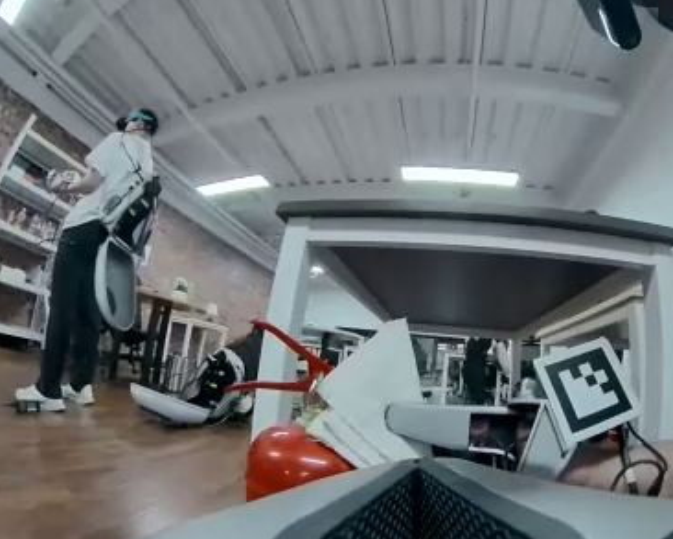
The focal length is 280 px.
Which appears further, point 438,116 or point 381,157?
point 381,157

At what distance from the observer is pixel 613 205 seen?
1.803 meters

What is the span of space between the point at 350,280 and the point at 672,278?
79.5cm

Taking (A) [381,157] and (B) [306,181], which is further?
(B) [306,181]

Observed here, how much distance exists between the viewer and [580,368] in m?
0.134

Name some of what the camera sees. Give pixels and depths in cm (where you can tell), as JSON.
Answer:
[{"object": "cloth", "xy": [370, 392], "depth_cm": 21.8}, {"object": "person", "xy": [76, 280]}]

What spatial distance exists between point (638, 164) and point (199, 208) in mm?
5583

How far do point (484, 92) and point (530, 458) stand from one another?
2638 mm

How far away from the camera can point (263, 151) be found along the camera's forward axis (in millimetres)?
3748

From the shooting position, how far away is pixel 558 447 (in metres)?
0.113

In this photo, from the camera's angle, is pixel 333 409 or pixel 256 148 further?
pixel 256 148

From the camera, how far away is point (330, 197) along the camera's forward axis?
409.8cm

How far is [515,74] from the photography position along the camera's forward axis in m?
1.818

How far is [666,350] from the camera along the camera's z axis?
0.778 ft

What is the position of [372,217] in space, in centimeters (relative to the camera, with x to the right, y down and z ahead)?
(6.4, -9.7, 52.4)

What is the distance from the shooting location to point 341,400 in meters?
0.216

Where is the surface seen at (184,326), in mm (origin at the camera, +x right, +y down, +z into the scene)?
(-2449, 825, 4385)

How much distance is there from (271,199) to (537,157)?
371.8cm
